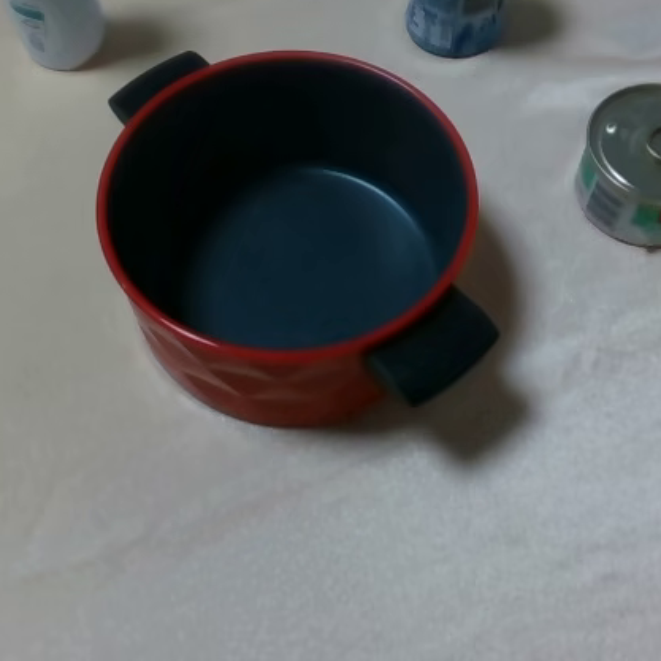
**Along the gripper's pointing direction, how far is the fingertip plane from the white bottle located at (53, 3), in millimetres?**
It's 369mm.

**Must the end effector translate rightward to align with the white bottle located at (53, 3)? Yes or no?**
no

